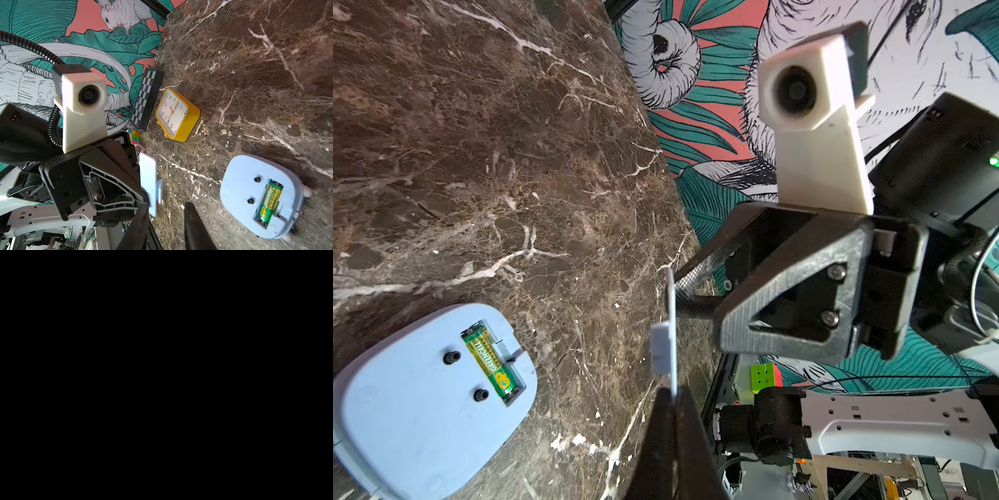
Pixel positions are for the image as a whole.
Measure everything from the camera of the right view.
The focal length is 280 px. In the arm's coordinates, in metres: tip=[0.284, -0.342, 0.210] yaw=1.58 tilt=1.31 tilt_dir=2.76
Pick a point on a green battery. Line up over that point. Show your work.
Green battery: at (490, 365)
Spot straight below the gripper: (458, 427)
Offset right in the image: about 0.007 m
Offset up in the image: about 0.034 m
Image right, in the arm's axes = (cos(yaw), sin(yaw)) = (cos(1.58), sin(1.58)) = (-0.009, 1.000)
Image up, in the arm's axes = (-sin(yaw), cos(yaw)) = (-1.000, -0.009)
Move = offset right * image right + offset up * image up = 0.007 * (-0.009, 1.000) + 0.034 * (-1.000, -0.009) = (-0.034, 0.007) m
Goal = tip + move = (0.284, -0.342) + (-0.034, 0.007) = (0.250, -0.335) m
Length of the move = sqrt((-0.034)^2 + 0.007^2) = 0.035 m
Lined up to begin with (within 0.02 m)? 0.035 >= 0.02, so no
